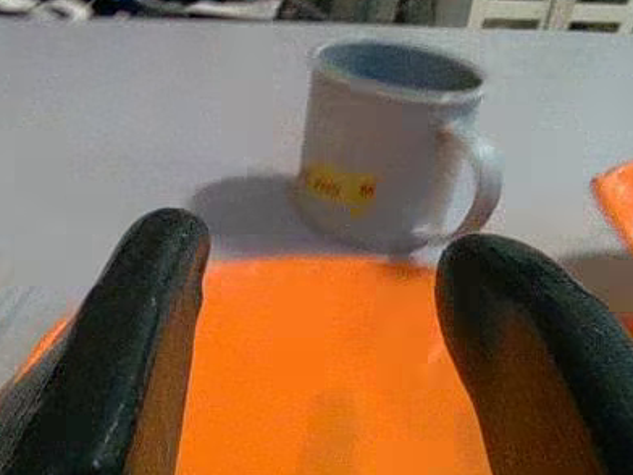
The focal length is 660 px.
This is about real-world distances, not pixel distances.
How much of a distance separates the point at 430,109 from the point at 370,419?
0.424 feet

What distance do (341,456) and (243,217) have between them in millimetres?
146

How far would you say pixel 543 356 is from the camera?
0.073m

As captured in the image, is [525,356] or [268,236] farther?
[268,236]

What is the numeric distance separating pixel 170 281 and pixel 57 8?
59.8cm

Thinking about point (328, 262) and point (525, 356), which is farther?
point (328, 262)

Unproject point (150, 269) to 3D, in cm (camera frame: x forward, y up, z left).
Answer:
(8.1, -0.4, 2.1)

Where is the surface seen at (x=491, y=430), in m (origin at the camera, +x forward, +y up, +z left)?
(0.094, -0.027, -0.024)

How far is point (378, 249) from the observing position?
0.311 meters

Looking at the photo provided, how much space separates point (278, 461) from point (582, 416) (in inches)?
5.69

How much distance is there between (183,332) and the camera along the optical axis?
0.086m

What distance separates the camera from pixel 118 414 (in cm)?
6.0

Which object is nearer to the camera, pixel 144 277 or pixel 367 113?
pixel 144 277

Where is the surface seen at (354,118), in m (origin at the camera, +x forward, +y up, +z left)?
(0.284, 0.051, -0.016)

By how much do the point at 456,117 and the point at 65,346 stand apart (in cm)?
23.7

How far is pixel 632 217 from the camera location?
0.268 metres

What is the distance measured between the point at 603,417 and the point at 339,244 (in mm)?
247

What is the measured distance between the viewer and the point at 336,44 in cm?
32.1

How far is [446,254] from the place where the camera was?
10.3cm

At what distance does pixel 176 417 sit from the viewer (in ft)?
0.282

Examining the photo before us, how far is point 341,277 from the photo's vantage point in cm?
26.9
